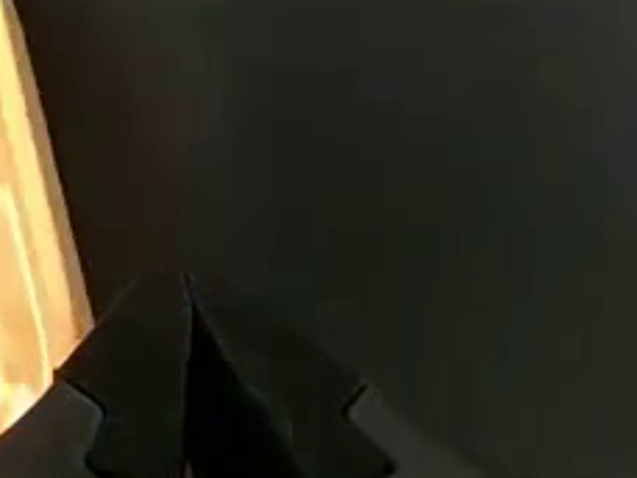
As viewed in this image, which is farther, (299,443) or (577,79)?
(577,79)

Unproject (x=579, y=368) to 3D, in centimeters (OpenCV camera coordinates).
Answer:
(5.8, 2.9, 23.1)

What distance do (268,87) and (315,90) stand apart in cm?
1.2

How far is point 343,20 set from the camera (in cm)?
23.1

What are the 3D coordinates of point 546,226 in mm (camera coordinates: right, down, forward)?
(52, -4, 234)

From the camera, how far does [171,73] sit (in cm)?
22.4

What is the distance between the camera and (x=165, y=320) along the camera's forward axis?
8.7 centimetres

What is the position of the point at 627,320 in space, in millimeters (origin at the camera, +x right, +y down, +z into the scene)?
(69, 18, 234)

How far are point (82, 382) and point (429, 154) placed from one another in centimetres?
16.8

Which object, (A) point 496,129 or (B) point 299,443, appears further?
(A) point 496,129

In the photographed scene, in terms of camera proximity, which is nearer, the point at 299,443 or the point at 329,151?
the point at 299,443

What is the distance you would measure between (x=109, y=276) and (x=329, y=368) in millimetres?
143

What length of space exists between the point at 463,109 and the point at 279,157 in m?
0.046

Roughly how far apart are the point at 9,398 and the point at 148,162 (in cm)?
6.7

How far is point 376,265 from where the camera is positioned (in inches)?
8.96

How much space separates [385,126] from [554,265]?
51 millimetres

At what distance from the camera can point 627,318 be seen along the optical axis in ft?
0.767

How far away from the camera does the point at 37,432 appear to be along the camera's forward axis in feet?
0.212

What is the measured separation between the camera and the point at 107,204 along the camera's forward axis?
217 mm

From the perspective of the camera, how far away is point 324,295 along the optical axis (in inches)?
8.84

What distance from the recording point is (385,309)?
0.744 feet
